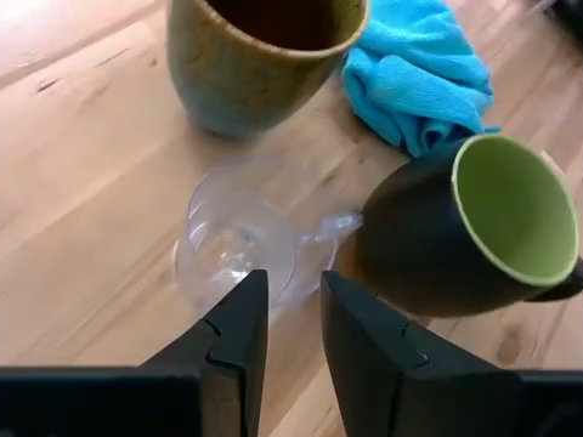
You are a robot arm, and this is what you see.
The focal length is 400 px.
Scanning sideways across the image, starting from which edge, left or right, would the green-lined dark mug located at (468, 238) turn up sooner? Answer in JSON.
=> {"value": "right"}
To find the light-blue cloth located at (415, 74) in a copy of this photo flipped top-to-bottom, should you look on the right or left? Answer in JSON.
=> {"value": "right"}
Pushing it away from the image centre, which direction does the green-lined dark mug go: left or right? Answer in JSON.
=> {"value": "right"}
